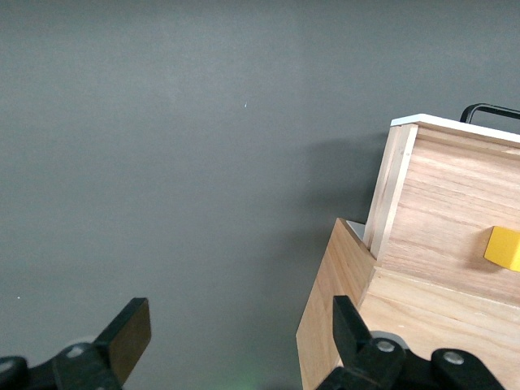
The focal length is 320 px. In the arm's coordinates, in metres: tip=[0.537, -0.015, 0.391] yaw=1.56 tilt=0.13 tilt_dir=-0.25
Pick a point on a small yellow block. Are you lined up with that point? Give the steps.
Small yellow block: pixel (502, 251)
Where the gripper would land: (263, 185)
Offset right in the picture: about 0.320 m
Offset up in the picture: about -0.066 m
Picture right, in the arm's axes = (cos(yaw), sin(yaw)) = (cos(1.56), sin(1.56)) = (0.011, 1.000)
Picture up, in the arm's axes = (-sin(yaw), cos(yaw)) = (-1.000, 0.011)
Move = offset right * picture right + offset up * picture up = 0.320 * (0.011, 1.000) + (-0.066) * (-1.000, 0.011) = (0.070, 0.319) m
Target = tip + move = (0.537, -0.015) + (0.070, 0.319) = (0.607, 0.304) m
Distance to move = sqrt(0.070^2 + 0.319^2) = 0.327 m
Lined up (within 0.02 m)? 0.327 >= 0.02, so no
